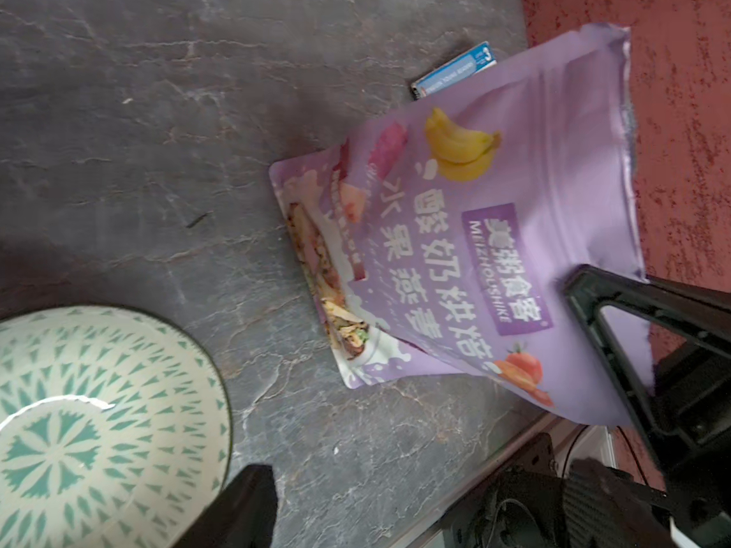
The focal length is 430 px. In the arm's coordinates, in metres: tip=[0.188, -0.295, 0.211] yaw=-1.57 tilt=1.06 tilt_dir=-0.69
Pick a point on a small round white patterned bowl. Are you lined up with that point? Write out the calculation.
Small round white patterned bowl: pixel (32, 466)
Where the gripper would land if lowered straight down: (141, 418)
Offset right in the picture ≈ -0.037 m
Offset up in the picture ≈ -0.016 m
Picture right, in the arm's axes = (cos(yaw), sin(yaw)) = (cos(-1.57), sin(-1.57)) = (0.001, -1.000)
Picture up, in the arm's axes = (-sin(yaw), cos(yaw)) = (1.000, 0.001)
Move = offset right × picture right + offset up × picture up = -0.037 × (0.001, -1.000) + (-0.016) × (1.000, 0.001) = (-0.016, 0.037) m
New position = tip + move = (0.188, -0.295) + (-0.016, 0.037) = (0.172, -0.258) m
Distance to move = √((-0.016)² + 0.037²) = 0.040 m
Lined up (within 0.02 m)? 0.040 ≥ 0.02, so no
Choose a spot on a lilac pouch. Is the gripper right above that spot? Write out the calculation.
Lilac pouch: pixel (445, 218)
Where the gripper would land if lowered straight down: (141, 418)
Offset right in the picture ≈ 0.071 m
Offset up in the picture ≈ 0.084 m
Picture right, in the arm's axes = (cos(yaw), sin(yaw)) = (cos(-1.57), sin(-1.57)) = (0.001, -1.000)
Picture up, in the arm's axes = (-sin(yaw), cos(yaw)) = (1.000, 0.001)
Move = offset right × picture right + offset up × picture up = 0.071 × (0.001, -1.000) + 0.084 × (1.000, 0.001) = (0.084, -0.071) m
New position = tip + move = (0.188, -0.295) + (0.084, -0.071) = (0.272, -0.366) m
Distance to move = √(0.084² + (-0.071)²) = 0.110 m
Lined up (within 0.02 m)? 0.110 ≥ 0.02, so no
